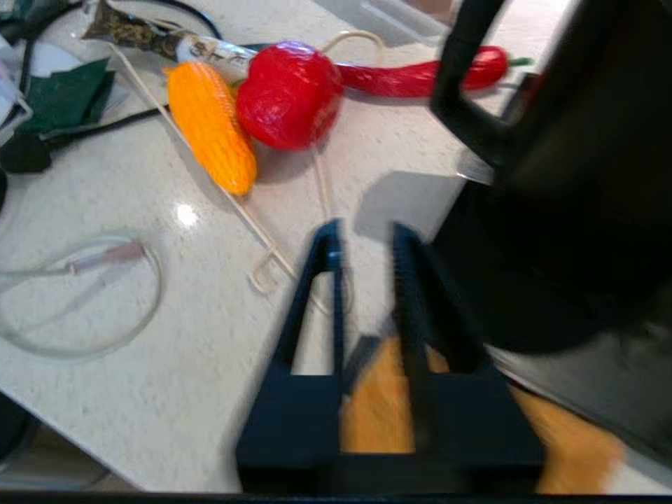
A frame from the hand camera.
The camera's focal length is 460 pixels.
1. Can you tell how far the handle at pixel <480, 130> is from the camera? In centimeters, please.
28.9 cm
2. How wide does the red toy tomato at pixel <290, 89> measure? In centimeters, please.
6.7 cm
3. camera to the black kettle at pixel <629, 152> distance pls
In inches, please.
8.5 in
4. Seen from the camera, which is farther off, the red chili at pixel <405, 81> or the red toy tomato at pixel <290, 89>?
The red chili
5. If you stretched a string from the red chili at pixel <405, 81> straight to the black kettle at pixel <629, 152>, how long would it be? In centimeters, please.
20.2 cm
